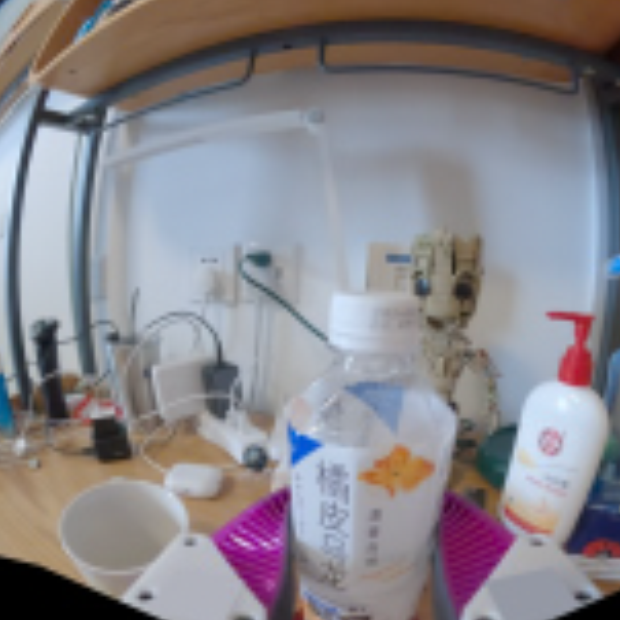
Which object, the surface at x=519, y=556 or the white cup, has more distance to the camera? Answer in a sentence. In this photo, of the surface at x=519, y=556 and the white cup, the more distant one is the white cup.
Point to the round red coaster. There isn't a round red coaster in this view.
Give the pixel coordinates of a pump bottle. x=560, y=449
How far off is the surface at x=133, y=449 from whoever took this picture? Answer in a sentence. The picture puts the surface at x=133, y=449 at a depth of 38.3 centimeters.
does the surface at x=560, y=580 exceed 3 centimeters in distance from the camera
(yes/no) yes
